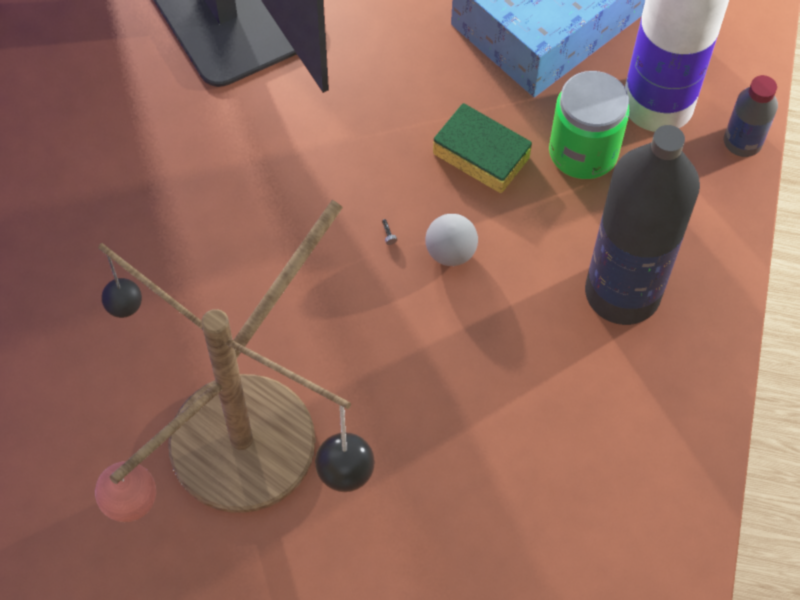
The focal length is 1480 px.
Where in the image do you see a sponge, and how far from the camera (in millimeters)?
(482,147), 1746 millimeters

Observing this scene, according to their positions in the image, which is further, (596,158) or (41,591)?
(596,158)

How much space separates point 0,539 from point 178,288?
1.120 feet

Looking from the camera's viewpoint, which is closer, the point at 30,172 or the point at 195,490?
the point at 195,490

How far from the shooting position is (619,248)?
5.059 feet

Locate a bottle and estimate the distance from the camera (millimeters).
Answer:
(752, 117), 1713 millimeters

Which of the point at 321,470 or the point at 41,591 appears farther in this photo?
the point at 41,591

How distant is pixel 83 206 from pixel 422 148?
1.337ft

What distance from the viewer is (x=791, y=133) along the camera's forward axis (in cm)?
267.9

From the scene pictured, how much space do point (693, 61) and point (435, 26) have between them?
35.4cm

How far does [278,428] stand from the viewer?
5.242 feet

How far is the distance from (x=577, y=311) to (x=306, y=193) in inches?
13.72

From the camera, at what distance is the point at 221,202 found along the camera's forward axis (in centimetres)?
174.6

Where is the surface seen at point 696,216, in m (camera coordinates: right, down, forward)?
(0.348, -0.098, 1.742)

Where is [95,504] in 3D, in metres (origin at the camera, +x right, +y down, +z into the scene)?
(-0.323, 0.217, 1.571)

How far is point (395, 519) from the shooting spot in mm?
1566

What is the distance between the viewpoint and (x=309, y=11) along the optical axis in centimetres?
156.5

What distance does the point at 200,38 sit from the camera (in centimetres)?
184.5

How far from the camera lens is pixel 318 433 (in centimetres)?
161.1
